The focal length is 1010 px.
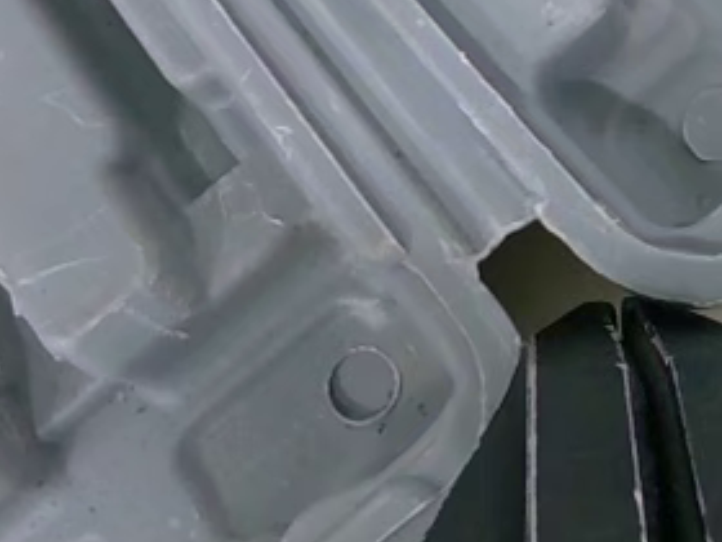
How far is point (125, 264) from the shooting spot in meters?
0.109

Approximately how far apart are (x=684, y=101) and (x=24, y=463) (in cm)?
8.0

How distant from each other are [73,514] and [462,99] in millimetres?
62

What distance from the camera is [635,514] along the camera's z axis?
0.062 m

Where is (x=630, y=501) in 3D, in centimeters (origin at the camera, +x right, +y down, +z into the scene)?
(1.7, 1.5, 6.3)

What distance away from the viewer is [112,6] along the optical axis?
121mm

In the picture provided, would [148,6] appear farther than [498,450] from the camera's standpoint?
Yes

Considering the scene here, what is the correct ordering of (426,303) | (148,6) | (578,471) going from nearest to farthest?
(578,471) → (426,303) → (148,6)

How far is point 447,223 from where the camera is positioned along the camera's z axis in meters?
0.092

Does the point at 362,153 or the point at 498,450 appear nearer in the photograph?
the point at 498,450

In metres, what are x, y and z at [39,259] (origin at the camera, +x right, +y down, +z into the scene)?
(-0.033, -0.001, 0.112)

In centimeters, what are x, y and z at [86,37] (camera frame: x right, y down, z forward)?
(-3.0, -2.6, 12.0)

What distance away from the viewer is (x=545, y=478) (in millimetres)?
67

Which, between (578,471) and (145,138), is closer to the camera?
(578,471)

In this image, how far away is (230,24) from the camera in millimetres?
106

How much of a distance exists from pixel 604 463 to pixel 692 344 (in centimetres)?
2.0

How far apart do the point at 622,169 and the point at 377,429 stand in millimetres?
35

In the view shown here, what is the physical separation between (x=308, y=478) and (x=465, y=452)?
0.89 inches

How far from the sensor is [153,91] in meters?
0.116

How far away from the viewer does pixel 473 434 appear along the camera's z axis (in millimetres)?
88

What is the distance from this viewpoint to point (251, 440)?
10.8 cm

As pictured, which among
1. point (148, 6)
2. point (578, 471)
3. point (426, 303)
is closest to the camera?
point (578, 471)
